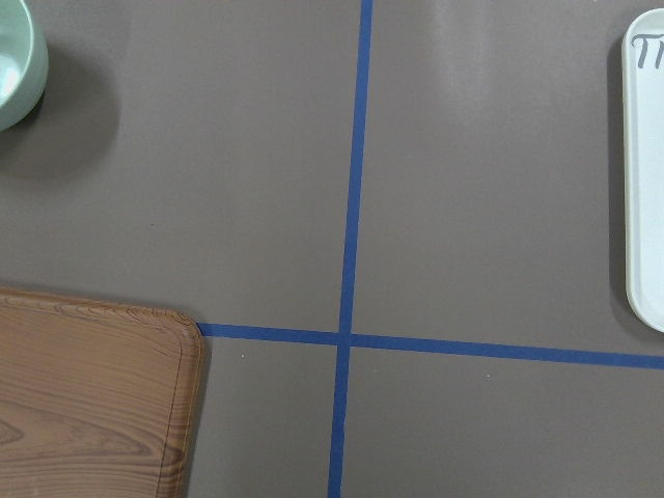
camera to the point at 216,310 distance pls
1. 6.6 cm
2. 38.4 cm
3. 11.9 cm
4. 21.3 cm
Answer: 2.
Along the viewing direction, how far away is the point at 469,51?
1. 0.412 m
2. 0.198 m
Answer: 1.
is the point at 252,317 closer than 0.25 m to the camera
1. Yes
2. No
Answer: 2.
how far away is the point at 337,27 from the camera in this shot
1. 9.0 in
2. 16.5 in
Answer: 2.
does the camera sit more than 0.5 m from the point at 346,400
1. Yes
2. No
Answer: 2.
